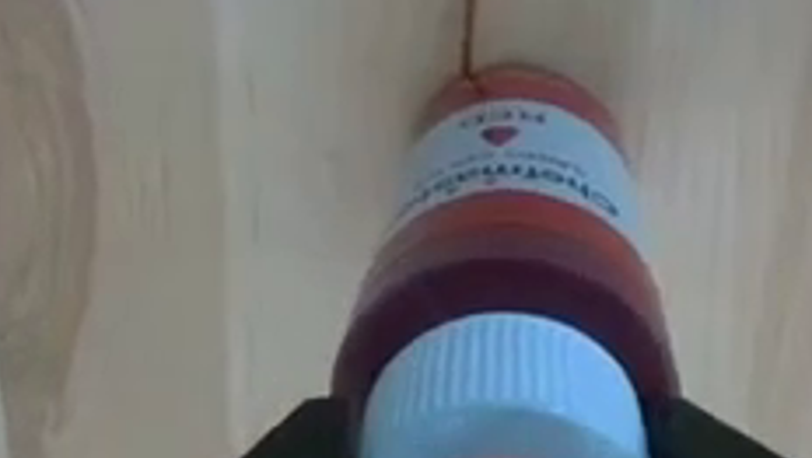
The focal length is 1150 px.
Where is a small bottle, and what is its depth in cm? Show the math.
Location: (502, 361)
Edges: (360, 454), (641, 419)
Apparent size = √((641 - 360)² + (454 - 419)²) = 283 px
Physical size ≈ 2.4 cm
Depth = focal length × physical size / apparent size = 1150 × 2.4 / 283 = 9.8 cm
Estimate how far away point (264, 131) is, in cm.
18.5
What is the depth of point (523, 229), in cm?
11.5
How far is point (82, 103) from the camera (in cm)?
18.7
